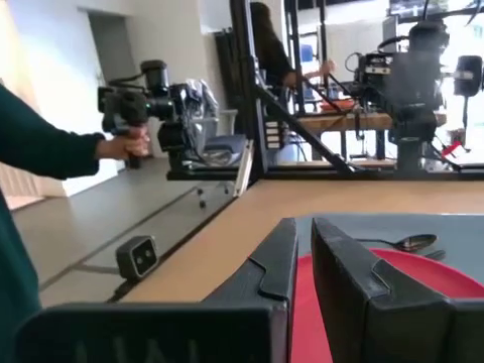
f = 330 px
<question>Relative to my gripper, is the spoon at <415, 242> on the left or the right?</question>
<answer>right</answer>
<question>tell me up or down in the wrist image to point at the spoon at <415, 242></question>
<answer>down</answer>
